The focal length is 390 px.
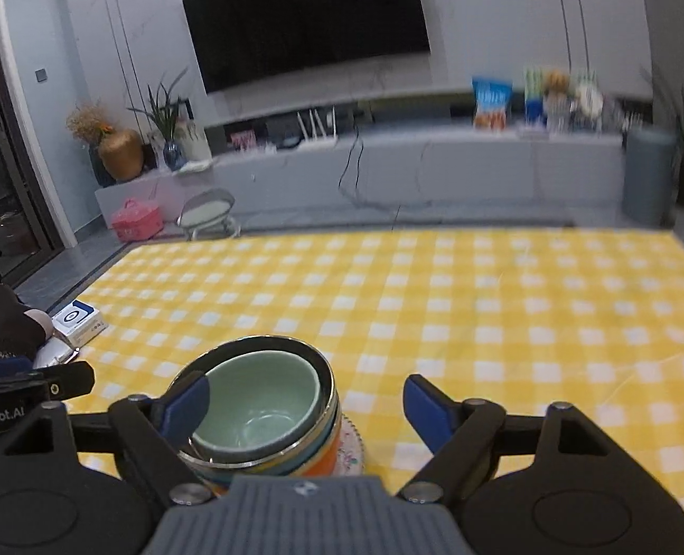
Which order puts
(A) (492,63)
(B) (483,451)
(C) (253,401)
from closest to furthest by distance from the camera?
1. (B) (483,451)
2. (C) (253,401)
3. (A) (492,63)

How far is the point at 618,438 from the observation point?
271 millimetres

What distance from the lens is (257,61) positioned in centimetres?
178.3

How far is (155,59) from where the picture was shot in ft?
6.449

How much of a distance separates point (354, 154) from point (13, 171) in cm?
237.9

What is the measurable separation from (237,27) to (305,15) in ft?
1.234

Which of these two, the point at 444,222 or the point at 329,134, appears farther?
the point at 329,134

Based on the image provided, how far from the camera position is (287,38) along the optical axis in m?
1.679

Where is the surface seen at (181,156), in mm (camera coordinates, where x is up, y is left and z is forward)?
(736, 950, 2160)

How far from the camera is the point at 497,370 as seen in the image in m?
0.378

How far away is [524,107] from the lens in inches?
65.19

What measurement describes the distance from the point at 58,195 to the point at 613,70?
3.487m

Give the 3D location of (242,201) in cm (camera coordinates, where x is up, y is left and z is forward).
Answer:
(41.2, 53.1, 206.5)

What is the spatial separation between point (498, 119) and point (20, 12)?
3208 millimetres

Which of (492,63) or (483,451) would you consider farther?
(492,63)

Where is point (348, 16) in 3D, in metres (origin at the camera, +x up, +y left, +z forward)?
(1.218, -0.055, 1.554)

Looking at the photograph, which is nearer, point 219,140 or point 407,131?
point 407,131

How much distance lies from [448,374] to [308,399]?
0.192 m

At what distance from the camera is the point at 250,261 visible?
68.2 cm

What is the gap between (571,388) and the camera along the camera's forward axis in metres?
0.335

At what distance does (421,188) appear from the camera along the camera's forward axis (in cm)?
177.5

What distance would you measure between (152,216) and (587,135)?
7.662ft

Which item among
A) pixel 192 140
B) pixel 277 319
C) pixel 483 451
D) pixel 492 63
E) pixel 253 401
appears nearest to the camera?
pixel 483 451
